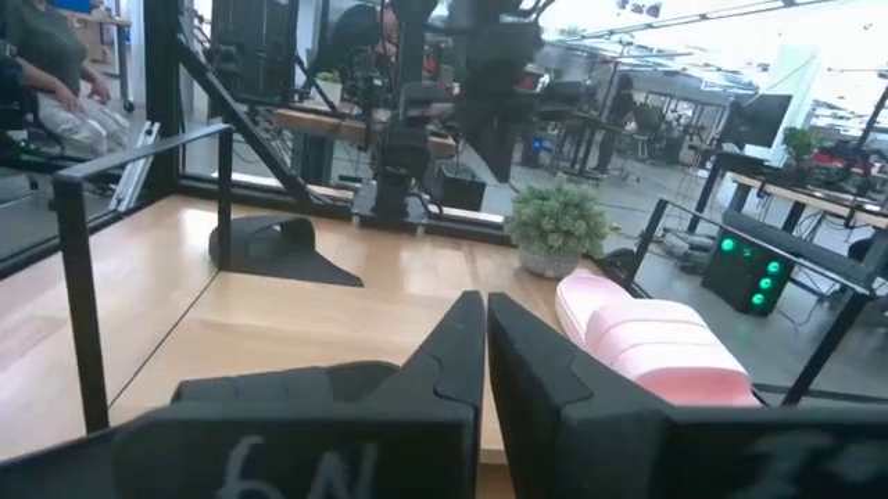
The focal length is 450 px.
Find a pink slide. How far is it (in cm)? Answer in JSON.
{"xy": [645, 337], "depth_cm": 31.5}
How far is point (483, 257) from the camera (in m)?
0.711
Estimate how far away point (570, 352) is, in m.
0.072
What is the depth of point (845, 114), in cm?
322.9
